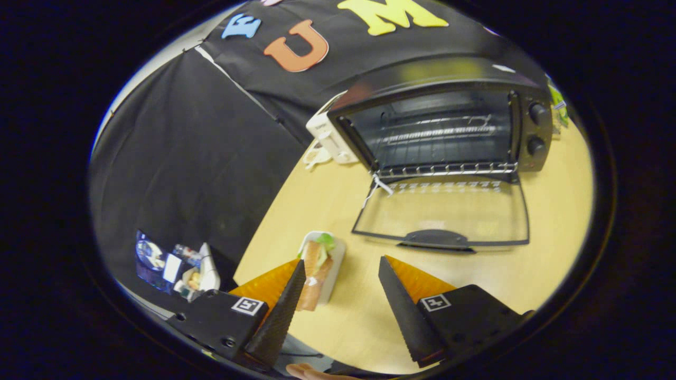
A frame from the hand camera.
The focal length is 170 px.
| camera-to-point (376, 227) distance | 0.314 m |
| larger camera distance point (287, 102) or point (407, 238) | point (287, 102) |
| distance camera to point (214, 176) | 0.717 m |
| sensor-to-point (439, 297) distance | 0.061 m |
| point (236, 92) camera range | 0.693 m |
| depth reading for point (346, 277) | 0.278 m |
